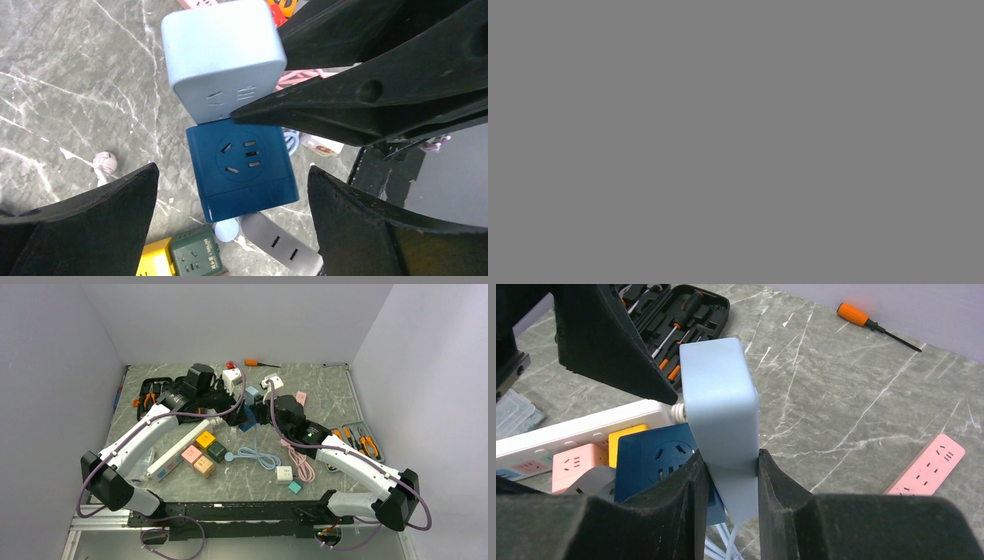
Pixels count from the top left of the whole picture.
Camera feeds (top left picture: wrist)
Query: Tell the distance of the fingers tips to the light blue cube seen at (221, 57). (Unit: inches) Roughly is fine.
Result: 3 inches
